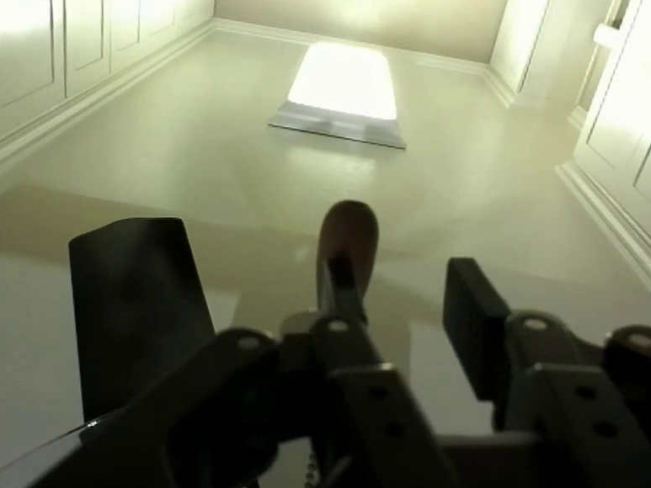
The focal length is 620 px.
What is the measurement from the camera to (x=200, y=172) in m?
1.837

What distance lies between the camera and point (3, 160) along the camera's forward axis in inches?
64.18

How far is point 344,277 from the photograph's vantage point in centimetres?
15.6

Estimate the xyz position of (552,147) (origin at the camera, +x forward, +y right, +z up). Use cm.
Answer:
(272.8, 97.5, 41.7)

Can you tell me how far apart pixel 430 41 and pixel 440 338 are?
309.2 cm

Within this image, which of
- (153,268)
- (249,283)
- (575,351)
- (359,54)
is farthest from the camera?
(359,54)

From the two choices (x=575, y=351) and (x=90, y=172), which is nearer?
(x=575, y=351)

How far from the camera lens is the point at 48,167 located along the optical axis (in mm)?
1677

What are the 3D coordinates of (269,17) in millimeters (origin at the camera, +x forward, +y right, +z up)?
(3961, -360, 1460)

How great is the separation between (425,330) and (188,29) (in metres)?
2.751

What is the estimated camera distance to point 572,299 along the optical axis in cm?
152.6

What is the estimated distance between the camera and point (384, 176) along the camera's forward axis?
208.0 centimetres

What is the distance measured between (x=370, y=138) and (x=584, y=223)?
833mm

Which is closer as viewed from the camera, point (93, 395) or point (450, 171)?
point (93, 395)

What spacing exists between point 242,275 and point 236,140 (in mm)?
927

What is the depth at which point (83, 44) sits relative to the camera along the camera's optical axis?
6.772 ft

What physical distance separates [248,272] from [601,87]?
5.196ft

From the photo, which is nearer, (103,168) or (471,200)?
(103,168)

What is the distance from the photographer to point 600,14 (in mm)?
3129

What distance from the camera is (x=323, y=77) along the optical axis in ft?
9.310

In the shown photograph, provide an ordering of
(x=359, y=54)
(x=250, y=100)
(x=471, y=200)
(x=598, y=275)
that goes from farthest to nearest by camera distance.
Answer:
(x=359, y=54) → (x=250, y=100) → (x=471, y=200) → (x=598, y=275)

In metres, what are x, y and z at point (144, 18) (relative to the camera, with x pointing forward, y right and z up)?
(2.677, -0.796, 0.990)

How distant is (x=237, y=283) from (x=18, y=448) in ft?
1.894
